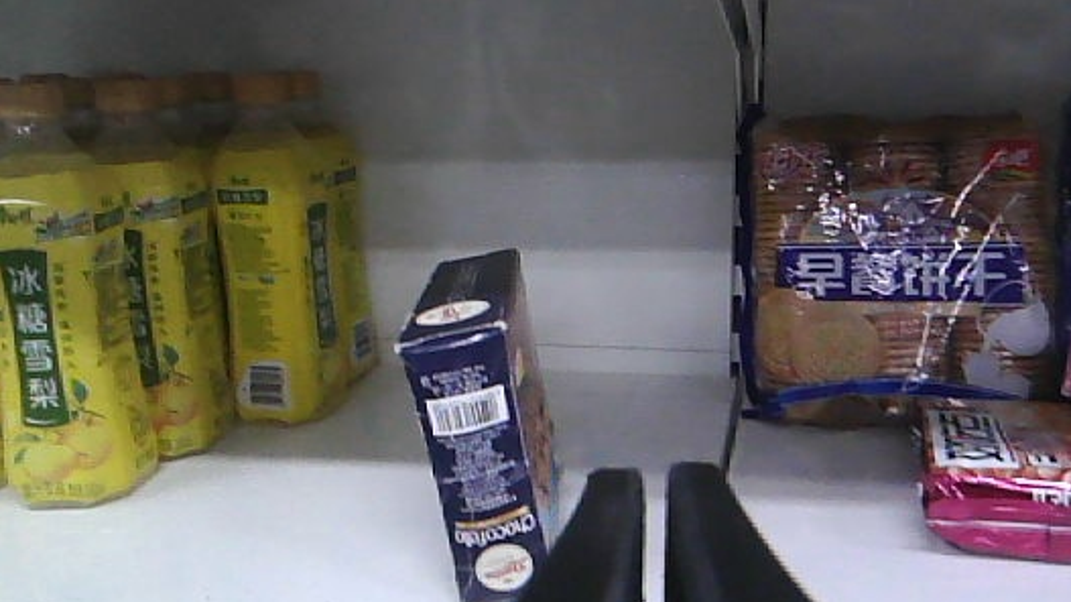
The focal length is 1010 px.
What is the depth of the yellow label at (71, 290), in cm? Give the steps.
True size: about 16.8 cm
Edge pixels: (65, 171), (82, 504)
Size in pixels = sqrt((82 - 65)^2 + (504 - 171)^2) = 333 px
Depth = focal length * true size / size in pixels = 1010 * 16.8 / 333 = 51.0 cm
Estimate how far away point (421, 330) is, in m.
0.407
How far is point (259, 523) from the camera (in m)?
0.503
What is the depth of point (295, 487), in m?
0.544
